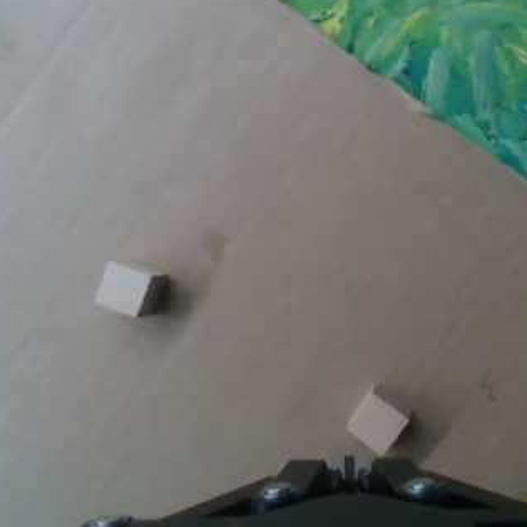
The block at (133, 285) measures 1.0 inches across.
